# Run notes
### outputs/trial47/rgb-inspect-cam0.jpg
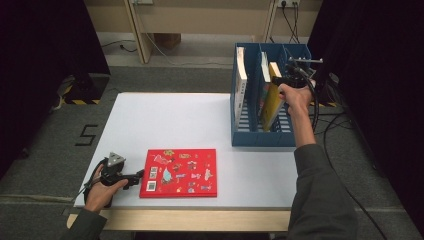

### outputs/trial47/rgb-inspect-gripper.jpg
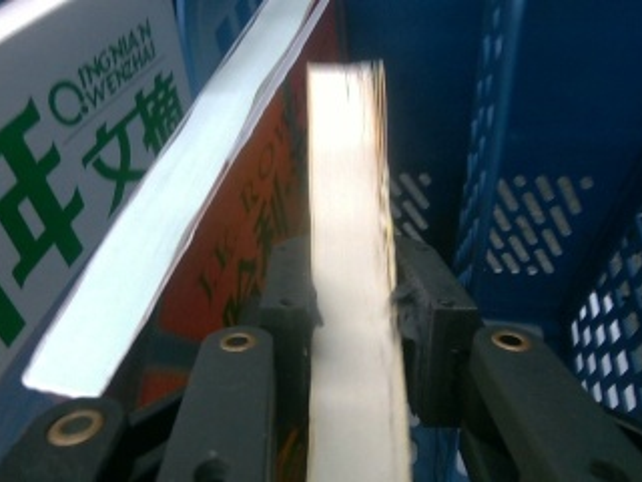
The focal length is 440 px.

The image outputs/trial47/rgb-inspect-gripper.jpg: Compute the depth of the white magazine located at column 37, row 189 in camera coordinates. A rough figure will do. Its depth is about 14 cm.
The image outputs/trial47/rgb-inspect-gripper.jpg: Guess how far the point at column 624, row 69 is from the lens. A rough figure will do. Close to 18 cm.
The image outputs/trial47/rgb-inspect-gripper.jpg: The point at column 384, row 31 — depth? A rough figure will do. 18 cm, roughly.
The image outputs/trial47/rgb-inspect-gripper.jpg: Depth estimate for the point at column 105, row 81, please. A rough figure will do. Looks like 16 cm.
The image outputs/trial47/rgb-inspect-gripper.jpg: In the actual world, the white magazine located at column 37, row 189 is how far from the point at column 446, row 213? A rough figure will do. I get 21 cm.
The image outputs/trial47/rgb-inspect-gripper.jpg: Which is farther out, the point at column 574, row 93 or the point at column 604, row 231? The point at column 604, row 231 is further away.
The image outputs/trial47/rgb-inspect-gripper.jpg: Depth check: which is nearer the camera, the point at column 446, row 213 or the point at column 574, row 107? It looks like the point at column 574, row 107 is nearer.
